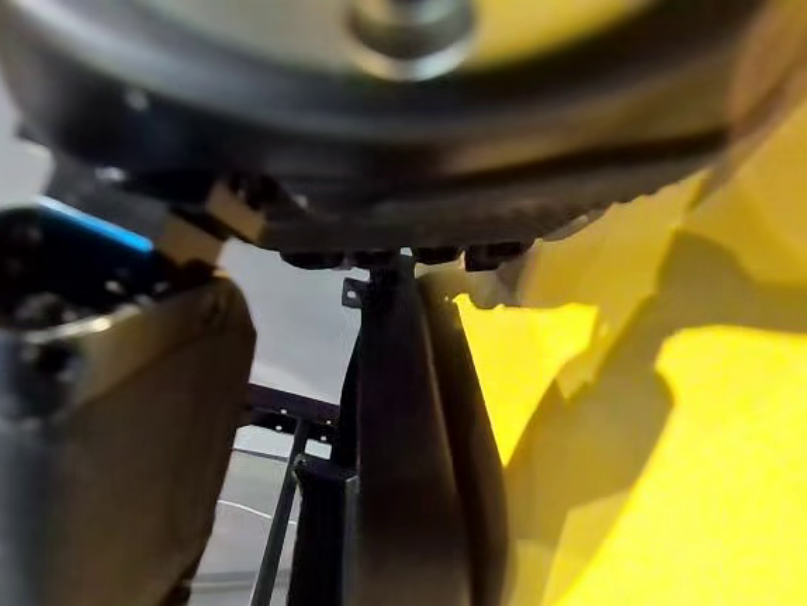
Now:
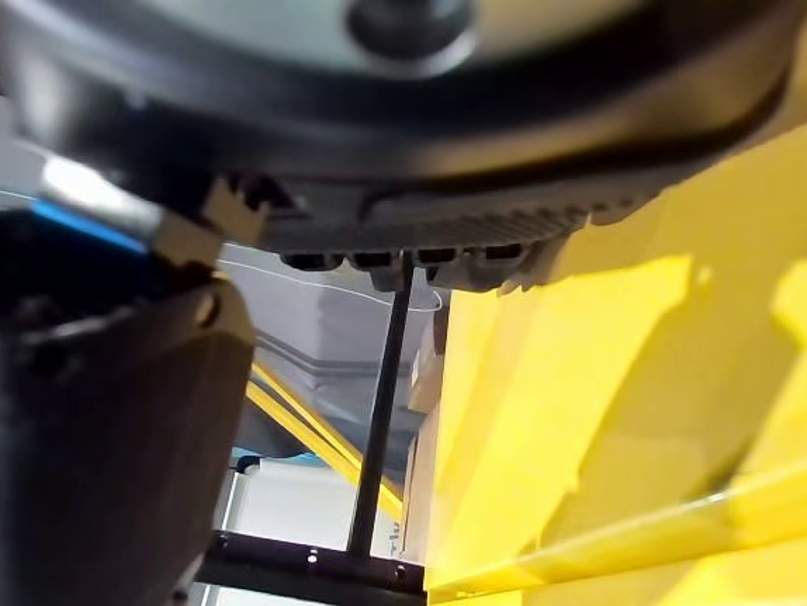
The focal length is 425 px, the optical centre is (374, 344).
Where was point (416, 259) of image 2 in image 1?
on the gripper
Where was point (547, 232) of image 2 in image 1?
on the gripper
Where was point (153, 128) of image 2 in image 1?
on the gripper
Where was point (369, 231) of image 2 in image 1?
on the gripper
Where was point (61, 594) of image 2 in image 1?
on the gripper
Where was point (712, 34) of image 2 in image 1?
on the gripper
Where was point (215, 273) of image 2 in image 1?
on the gripper
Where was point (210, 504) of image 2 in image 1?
on the gripper
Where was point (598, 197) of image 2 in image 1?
on the gripper
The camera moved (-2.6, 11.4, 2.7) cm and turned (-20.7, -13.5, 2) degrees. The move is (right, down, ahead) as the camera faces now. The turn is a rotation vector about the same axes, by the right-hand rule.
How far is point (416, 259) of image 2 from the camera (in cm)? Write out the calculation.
In image 1: it moves with the camera, so can't triangulate
Depth by eye ~ 10.3 cm
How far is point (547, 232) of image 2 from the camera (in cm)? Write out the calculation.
In image 1: it moves with the camera, so can't triangulate
Depth by eye ~ 7.3 cm
